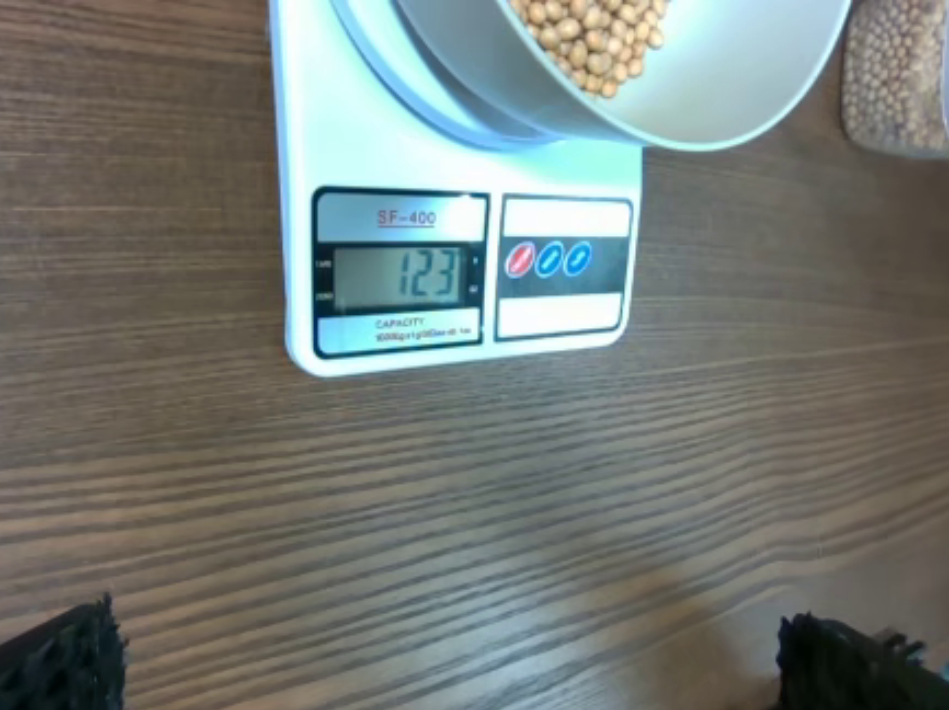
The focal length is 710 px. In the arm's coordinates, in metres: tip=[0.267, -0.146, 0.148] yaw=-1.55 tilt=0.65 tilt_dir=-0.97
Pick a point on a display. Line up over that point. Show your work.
Display: pixel (386, 275)
Spot straight below the gripper: (199, 446)
Gap right in the image ≈ 0.059 m
Gap up in the image ≈ 0.056 m
Image right, in the arm's axes = (cos(yaw), sin(yaw)) = (cos(-1.55), sin(-1.55)) = (0.021, -1.000)
Image up, in the arm's axes = (-sin(yaw), cos(yaw)) = (1.000, 0.021)
Move = gap right * image right + gap up * image up = 0.059 * (0.021, -1.000) + 0.056 * (1.000, 0.021) = (0.057, -0.058) m
Target = tip + move = (0.267, -0.146) + (0.057, -0.058) = (0.324, -0.204) m
Length of the move = sqrt(0.057^2 + (-0.058)^2) = 0.081 m
Lined up to begin with (within 0.02 m)? 0.081 >= 0.02, so no
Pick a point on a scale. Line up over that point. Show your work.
Scale: pixel (459, 215)
Spot straight below the gripper: (199, 446)
Gap right in the image ≈ 0.086 m
Gap up in the image ≈ 0.077 m
Image right, in the arm's axes = (cos(yaw), sin(yaw)) = (cos(-1.55), sin(-1.55)) = (0.021, -1.000)
Image up, in the arm's axes = (-sin(yaw), cos(yaw)) = (1.000, 0.021)
Move = gap right * image right + gap up * image up = 0.086 * (0.021, -1.000) + 0.077 * (1.000, 0.021) = (0.079, -0.084) m
Target = tip + move = (0.267, -0.146) + (0.079, -0.084) = (0.346, -0.230) m
Length of the move = sqrt(0.079^2 + (-0.084)^2) = 0.115 m
Lined up to begin with (within 0.02 m)? 0.115 >= 0.02, so no
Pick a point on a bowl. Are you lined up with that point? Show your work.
Bowl: pixel (733, 73)
Spot straight below the gripper: (199, 446)
Gap right in the image ≈ 0.157 m
Gap up in the image ≈ 0.124 m
Image right, in the arm's axes = (cos(yaw), sin(yaw)) = (cos(-1.55), sin(-1.55)) = (0.021, -1.000)
Image up, in the arm's axes = (-sin(yaw), cos(yaw)) = (1.000, 0.021)
Move = gap right * image right + gap up * image up = 0.157 * (0.021, -1.000) + 0.124 * (1.000, 0.021) = (0.127, -0.154) m
Target = tip + move = (0.267, -0.146) + (0.127, -0.154) = (0.394, -0.300) m
Length of the move = sqrt(0.127^2 + (-0.154)^2) = 0.200 m
Lined up (within 0.02 m)? 0.200 >= 0.02, so no
